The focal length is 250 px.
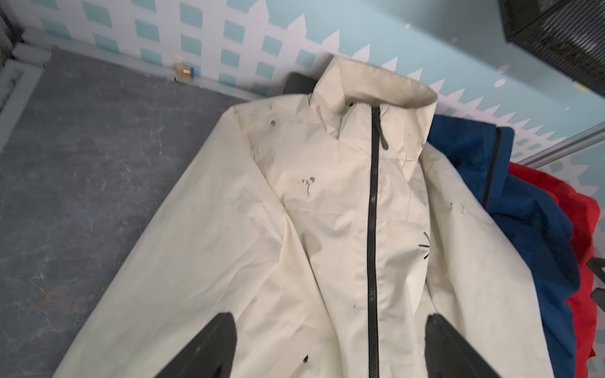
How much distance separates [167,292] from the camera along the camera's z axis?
0.985ft

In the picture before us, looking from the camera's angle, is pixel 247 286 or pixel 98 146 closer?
pixel 247 286

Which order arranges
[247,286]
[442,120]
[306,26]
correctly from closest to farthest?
1. [247,286]
2. [306,26]
3. [442,120]

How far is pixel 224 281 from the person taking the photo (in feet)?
1.041

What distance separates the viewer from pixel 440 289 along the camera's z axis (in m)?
0.371

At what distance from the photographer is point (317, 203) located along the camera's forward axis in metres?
0.367

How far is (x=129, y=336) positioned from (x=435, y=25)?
56.1 centimetres

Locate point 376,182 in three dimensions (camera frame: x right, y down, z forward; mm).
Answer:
(114, -9, 378)

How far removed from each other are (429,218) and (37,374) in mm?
485

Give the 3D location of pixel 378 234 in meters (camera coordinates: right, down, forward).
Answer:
(0.115, 0.064, 0.371)

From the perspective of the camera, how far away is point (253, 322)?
1.118ft

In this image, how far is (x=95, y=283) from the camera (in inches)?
12.53

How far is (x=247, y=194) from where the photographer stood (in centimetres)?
35.5

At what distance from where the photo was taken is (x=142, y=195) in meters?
0.367

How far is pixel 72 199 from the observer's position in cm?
34.1

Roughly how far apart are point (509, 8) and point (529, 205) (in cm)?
30.9

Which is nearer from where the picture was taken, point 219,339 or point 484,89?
point 219,339

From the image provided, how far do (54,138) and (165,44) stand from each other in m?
0.201

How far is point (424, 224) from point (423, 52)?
0.943 ft

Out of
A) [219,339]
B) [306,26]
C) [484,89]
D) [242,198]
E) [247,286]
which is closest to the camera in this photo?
[219,339]

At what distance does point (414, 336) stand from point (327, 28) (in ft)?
1.439

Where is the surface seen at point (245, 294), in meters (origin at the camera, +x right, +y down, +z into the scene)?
(-0.064, 0.115, 0.309)
